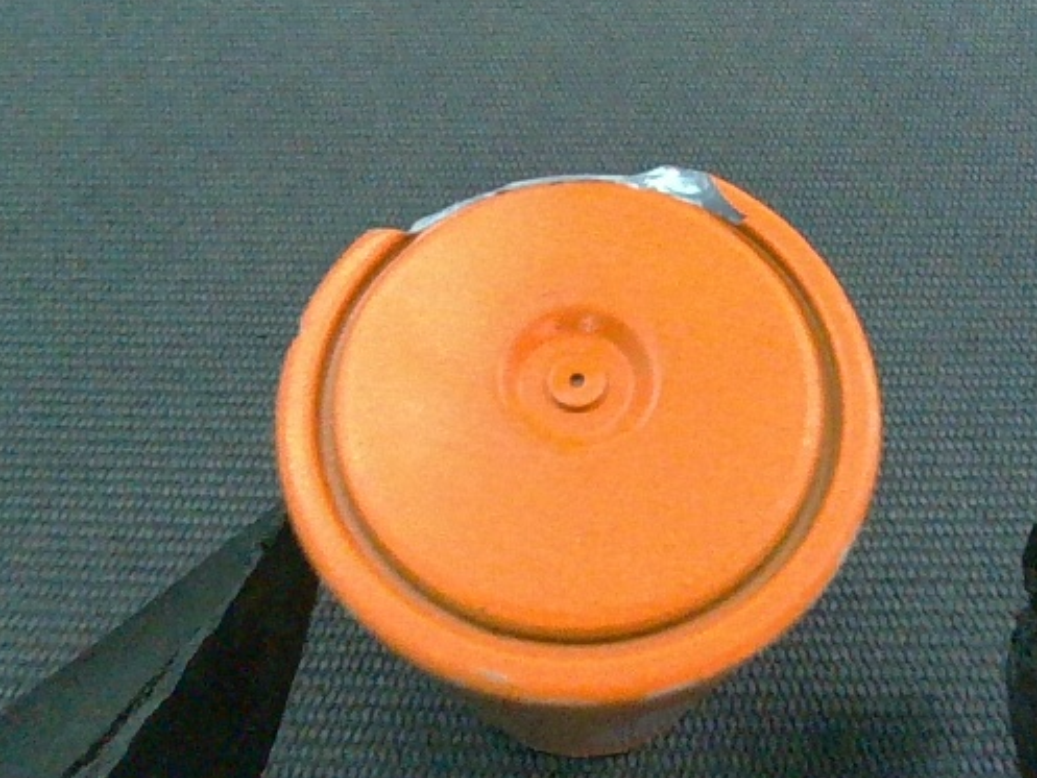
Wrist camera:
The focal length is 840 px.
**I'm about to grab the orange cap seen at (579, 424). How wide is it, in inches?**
approx. 2.0 inches

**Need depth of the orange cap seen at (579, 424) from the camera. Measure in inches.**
approx. 2.7 inches

